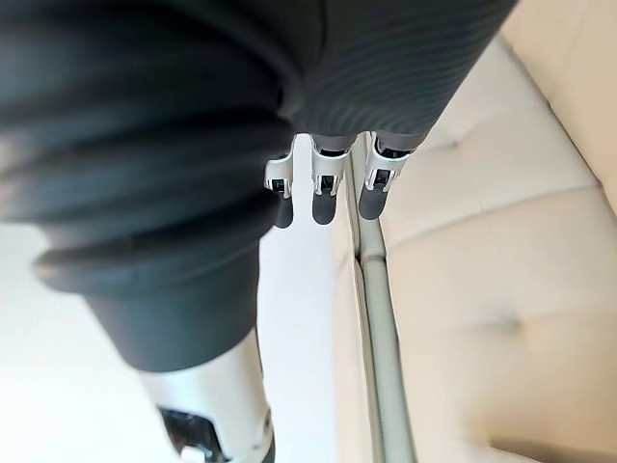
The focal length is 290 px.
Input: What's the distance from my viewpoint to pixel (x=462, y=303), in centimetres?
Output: 49.1 centimetres
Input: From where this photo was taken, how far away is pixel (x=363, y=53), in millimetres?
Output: 62 millimetres
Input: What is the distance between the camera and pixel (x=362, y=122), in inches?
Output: 3.3 inches
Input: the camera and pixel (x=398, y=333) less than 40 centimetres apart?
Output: no
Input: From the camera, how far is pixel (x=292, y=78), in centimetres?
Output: 6.0 centimetres
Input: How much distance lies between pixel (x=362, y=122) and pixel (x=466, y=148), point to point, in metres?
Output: 0.617 metres
